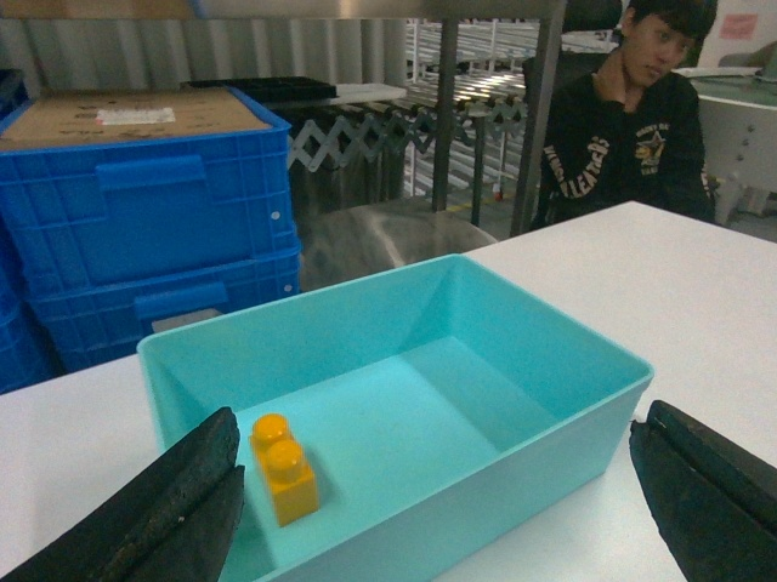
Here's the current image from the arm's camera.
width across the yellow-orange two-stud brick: 3 centimetres
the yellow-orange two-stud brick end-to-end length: 8 centimetres
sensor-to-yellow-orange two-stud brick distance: 33 centimetres
